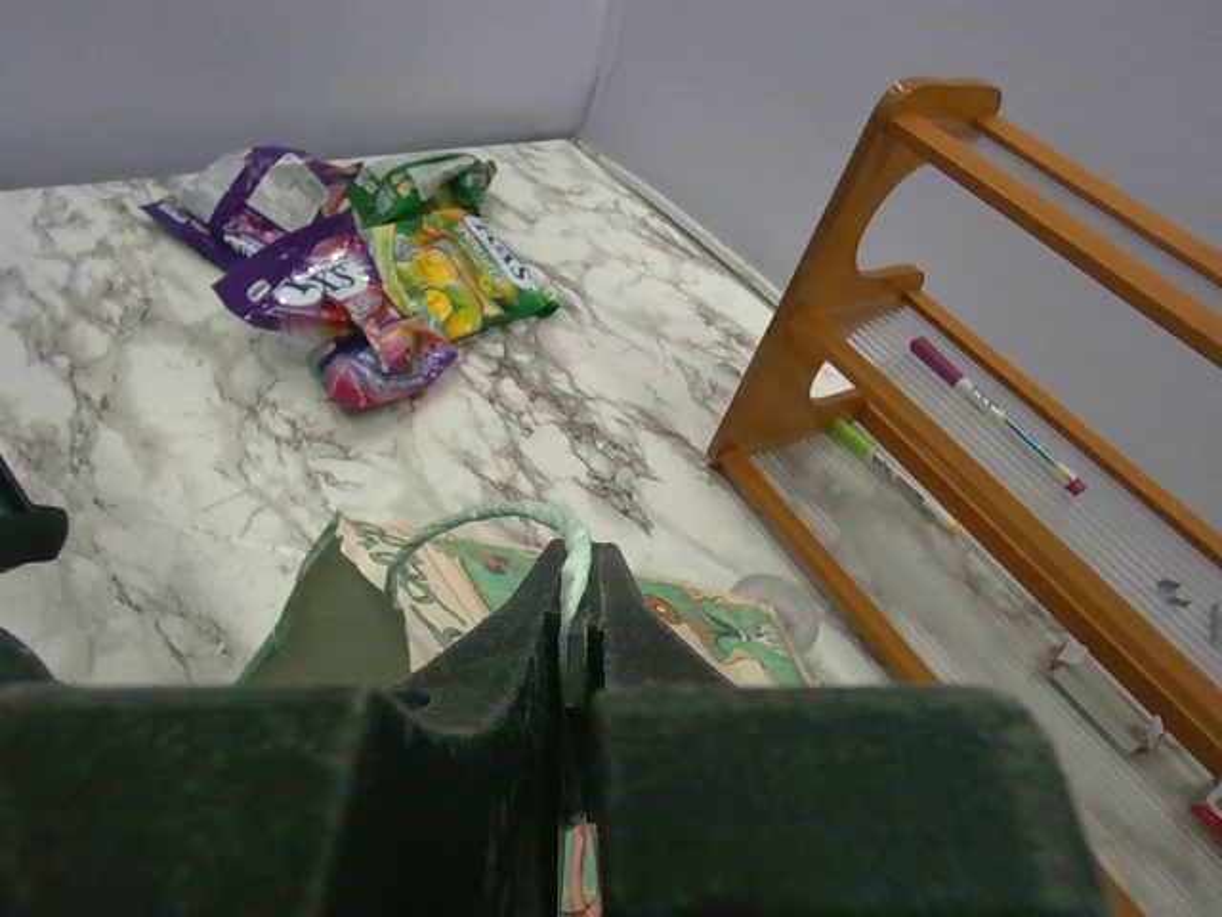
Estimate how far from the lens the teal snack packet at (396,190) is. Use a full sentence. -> The distance from the camera to the teal snack packet at (396,190) comes out to 0.677 m.
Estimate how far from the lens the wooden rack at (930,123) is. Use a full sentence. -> In camera coordinates, the wooden rack at (930,123) has a depth of 0.404 m.
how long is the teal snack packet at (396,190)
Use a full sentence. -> A ruler laid along the teal snack packet at (396,190) would read about 0.136 m.
